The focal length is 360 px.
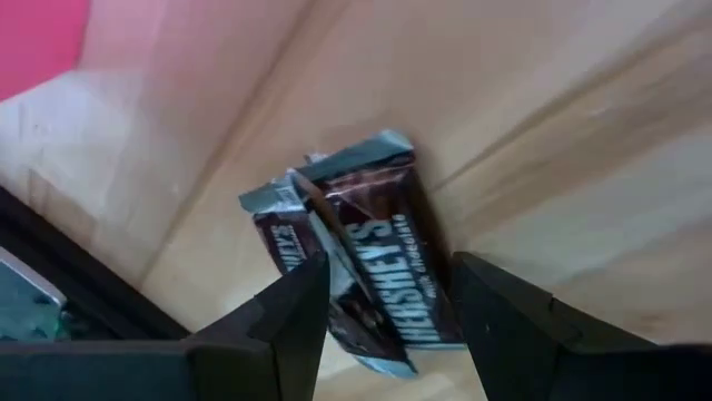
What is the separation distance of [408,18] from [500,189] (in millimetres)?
48

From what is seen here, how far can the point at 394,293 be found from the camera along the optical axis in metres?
0.117

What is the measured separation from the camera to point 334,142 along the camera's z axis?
10.3 centimetres

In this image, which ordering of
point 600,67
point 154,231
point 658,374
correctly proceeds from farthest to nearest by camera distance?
point 154,231 → point 600,67 → point 658,374

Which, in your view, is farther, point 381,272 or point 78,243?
point 78,243

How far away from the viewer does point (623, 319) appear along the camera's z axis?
102mm

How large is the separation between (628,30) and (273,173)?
96mm

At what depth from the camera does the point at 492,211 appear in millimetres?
98

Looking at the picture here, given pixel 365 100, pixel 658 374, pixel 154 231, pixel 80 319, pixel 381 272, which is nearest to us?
pixel 658 374

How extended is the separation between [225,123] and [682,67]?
11.3 cm

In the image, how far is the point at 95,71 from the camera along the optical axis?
0.394 ft

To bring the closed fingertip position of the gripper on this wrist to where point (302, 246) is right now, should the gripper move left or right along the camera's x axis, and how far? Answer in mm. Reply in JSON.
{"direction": "left", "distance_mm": 29}

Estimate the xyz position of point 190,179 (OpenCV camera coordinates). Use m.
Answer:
(-0.063, -0.009, 0.133)

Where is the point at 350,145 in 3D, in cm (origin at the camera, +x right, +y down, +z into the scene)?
(-0.2, -1.6, 10.2)

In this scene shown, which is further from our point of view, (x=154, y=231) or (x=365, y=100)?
(x=154, y=231)

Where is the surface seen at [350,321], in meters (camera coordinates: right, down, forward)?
(-0.003, 0.042, 0.128)

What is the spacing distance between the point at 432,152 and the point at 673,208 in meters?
0.056

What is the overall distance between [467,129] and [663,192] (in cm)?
4.6

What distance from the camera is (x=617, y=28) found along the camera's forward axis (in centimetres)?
6.8

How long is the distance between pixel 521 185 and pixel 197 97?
0.321ft

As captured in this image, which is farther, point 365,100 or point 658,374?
point 365,100

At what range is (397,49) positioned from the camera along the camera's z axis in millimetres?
84

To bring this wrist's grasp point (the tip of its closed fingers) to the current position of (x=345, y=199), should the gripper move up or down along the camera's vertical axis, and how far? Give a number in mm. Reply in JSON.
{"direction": "up", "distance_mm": 20}

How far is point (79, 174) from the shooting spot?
0.156 m

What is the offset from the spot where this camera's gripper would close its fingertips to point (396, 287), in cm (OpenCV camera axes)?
(0.2, 0.8, 0.5)

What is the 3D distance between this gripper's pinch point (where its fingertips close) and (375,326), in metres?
0.031

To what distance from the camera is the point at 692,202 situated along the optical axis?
80 millimetres
